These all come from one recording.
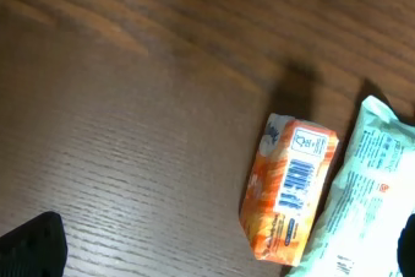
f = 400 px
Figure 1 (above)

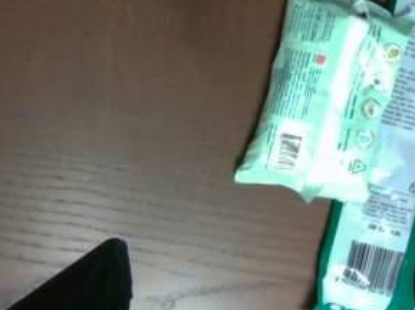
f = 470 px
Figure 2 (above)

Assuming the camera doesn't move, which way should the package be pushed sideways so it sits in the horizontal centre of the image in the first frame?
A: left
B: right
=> A
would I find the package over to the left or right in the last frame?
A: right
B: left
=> A
